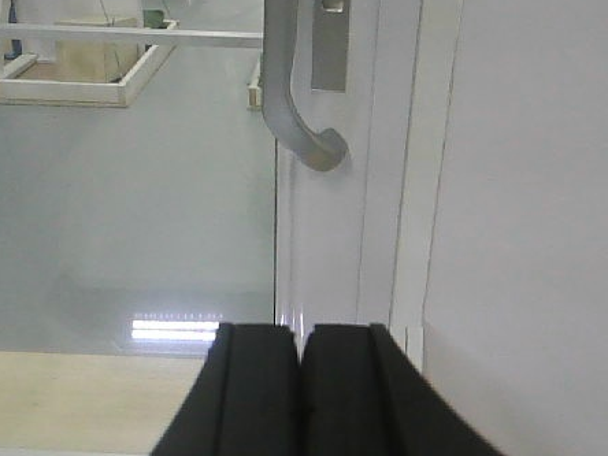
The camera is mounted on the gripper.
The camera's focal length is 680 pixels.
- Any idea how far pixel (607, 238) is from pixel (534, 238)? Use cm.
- 6.2 cm
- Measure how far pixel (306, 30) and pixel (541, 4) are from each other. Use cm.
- 17.7 cm or so.
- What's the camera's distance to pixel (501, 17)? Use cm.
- About 50.5 cm from the camera.
